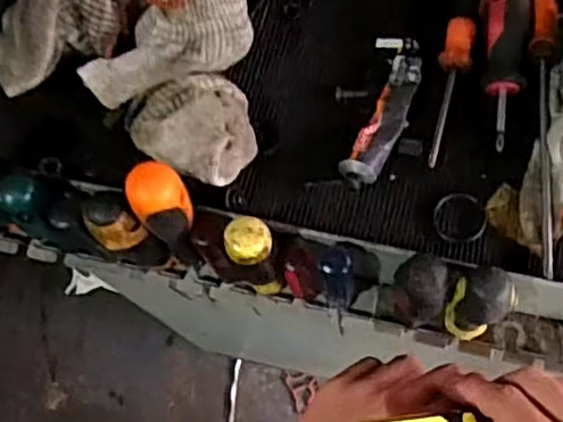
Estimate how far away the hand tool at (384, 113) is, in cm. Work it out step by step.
Edge pixels: (403, 38), (357, 188)
Real size across the line of sight ≈ 10.1 cm
Size in the image = √((403 - 357)² + (188 - 38)²) = 157 px
Focal length ≈ 710 px
Distance = focal length × real size / size in the image = 710 × 10.1 / 157 = 45.7 cm
